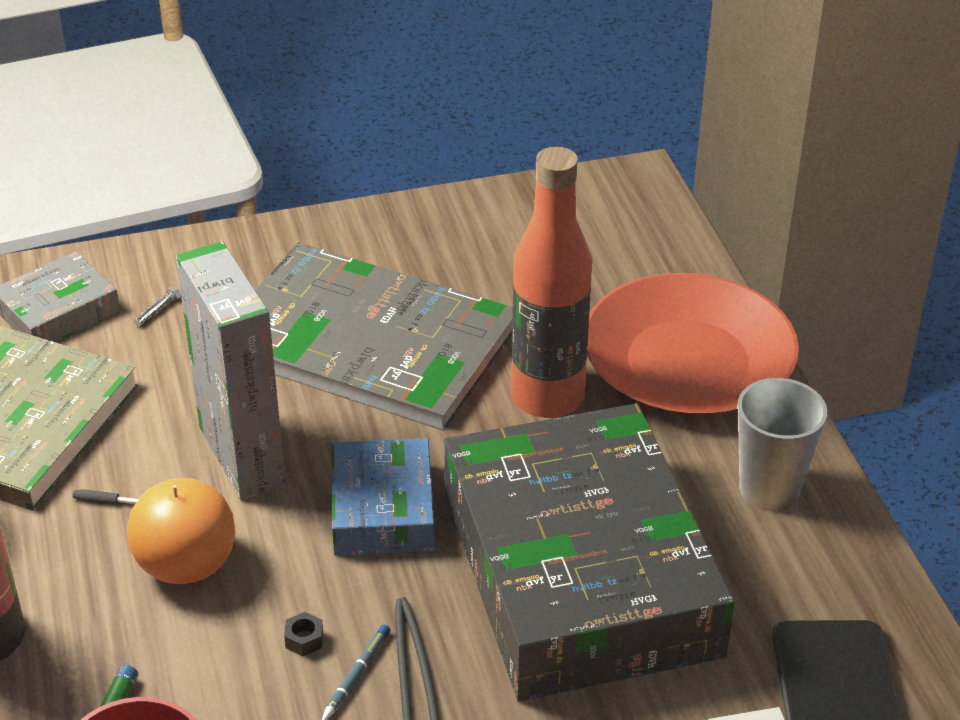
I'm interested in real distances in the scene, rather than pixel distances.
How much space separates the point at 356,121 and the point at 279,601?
2.108m

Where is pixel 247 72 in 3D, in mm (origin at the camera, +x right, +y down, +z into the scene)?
(-444, -549, 3430)

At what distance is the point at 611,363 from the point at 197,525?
38.6 cm

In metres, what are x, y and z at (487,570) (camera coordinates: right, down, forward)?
(0.005, 0.147, 1.251)

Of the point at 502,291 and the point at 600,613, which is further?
the point at 502,291

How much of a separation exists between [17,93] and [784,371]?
1.467m

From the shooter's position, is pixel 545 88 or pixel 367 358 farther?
pixel 545 88

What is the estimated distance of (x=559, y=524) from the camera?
1267 millimetres

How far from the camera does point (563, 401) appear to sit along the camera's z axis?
1.428m

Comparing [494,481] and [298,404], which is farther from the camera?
[298,404]

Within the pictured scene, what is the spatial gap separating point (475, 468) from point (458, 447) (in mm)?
25

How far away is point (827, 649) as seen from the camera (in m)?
1.250

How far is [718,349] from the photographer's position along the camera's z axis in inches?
58.82

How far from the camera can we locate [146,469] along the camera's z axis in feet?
4.566

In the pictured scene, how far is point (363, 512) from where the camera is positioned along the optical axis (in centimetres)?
131.7

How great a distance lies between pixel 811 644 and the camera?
4.111 feet

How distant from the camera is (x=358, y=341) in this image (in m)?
1.480
